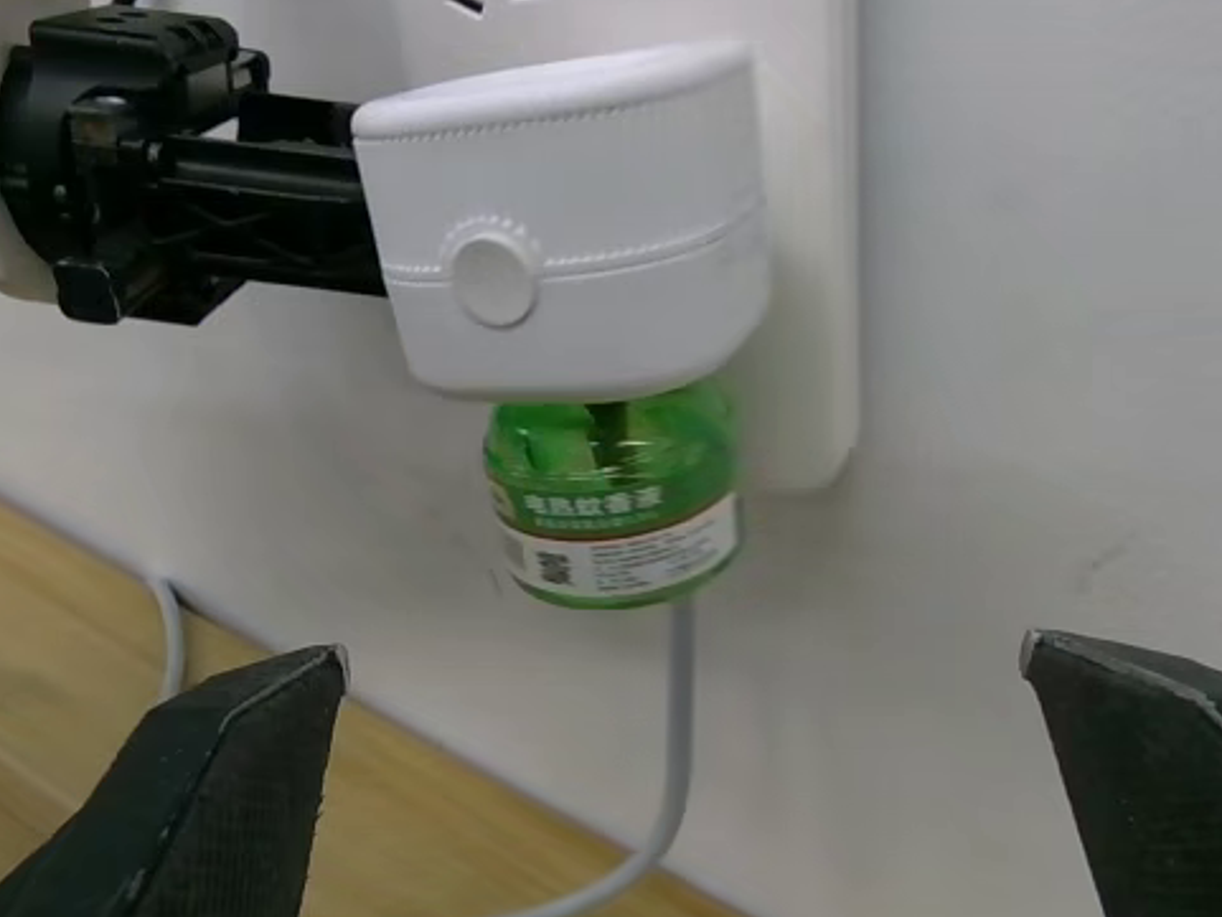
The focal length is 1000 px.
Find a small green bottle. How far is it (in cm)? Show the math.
Pixel: (613, 494)
Edge pixels: (499, 514), (736, 487)
Size in pixels = sqrt((736 - 499)^2 + (514 - 487)^2) = 239 px
Real size ≈ 4.3 cm
Distance from the camera = focal length * real size / size in pixels = 1000 * 4.3 / 239 = 18.0 cm
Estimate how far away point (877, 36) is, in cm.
19.5
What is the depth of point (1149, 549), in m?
0.226
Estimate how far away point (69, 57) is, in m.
0.184
